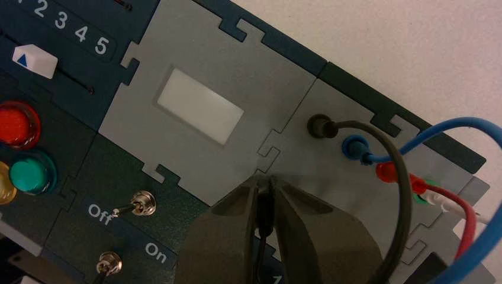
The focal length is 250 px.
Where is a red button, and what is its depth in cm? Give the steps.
Pixel: (19, 121)
Edge pixels: (20, 102), (20, 148)
Span in pixels = 148 - 102 = 46 px
Real span ≈ 2.8 cm
Depth = focal length · real span / span in pixels = 250 · 2.8 / 46 = 15.2 cm
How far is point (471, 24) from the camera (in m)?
0.12
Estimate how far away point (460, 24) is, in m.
0.12
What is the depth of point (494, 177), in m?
0.12
